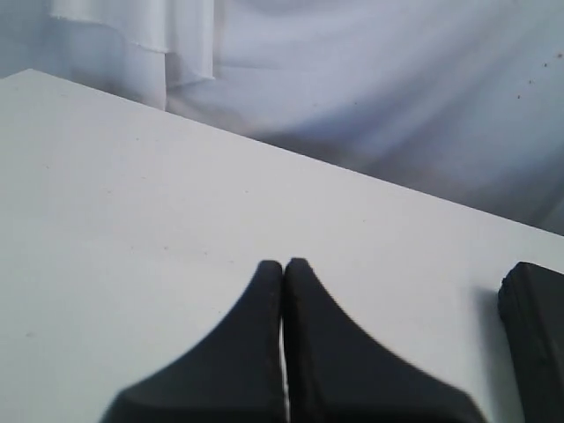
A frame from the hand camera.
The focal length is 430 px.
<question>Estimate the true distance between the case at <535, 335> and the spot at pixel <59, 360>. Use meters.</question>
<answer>Roughly 0.414 meters in a straight line.</answer>
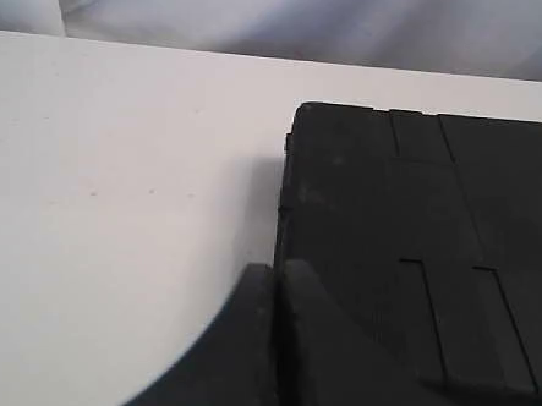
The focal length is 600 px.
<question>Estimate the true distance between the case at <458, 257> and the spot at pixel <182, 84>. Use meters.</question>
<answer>Roughly 0.382 meters in a straight line.</answer>
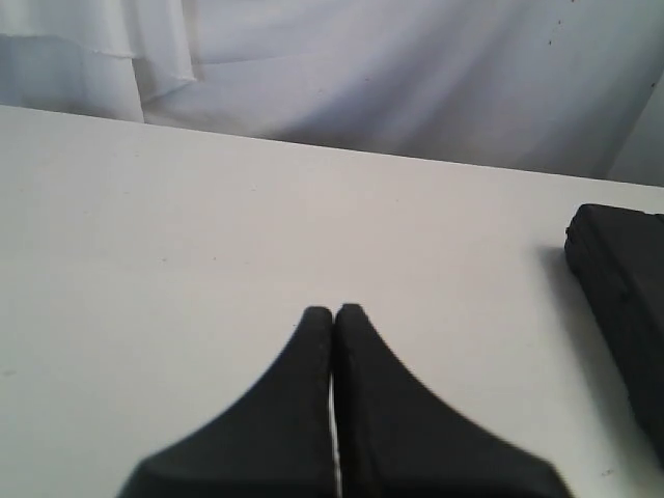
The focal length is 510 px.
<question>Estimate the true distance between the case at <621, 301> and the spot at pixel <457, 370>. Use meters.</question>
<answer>Roughly 0.135 meters in a straight line.</answer>
